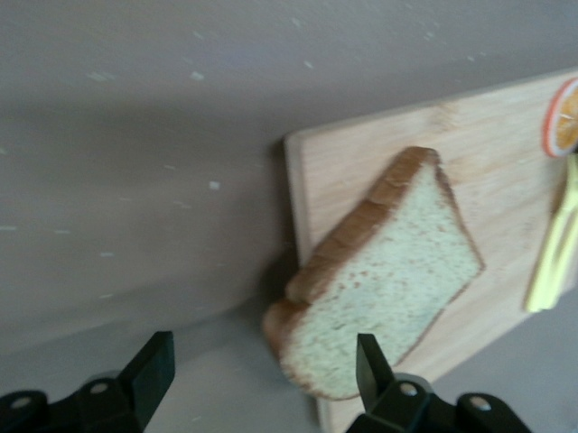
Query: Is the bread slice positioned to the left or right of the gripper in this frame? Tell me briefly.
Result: The answer is right.
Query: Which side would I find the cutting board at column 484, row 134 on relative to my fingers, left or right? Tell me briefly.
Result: The answer is right.
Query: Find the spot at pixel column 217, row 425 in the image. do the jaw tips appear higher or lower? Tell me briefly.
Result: In the image, the jaw tips appear higher than the spot at pixel column 217, row 425.
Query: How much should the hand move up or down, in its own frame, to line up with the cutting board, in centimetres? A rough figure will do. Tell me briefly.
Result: 11 cm up.
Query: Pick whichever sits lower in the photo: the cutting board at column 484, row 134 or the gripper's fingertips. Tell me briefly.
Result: In the photo, the gripper's fingertips appear lower than the cutting board at column 484, row 134.
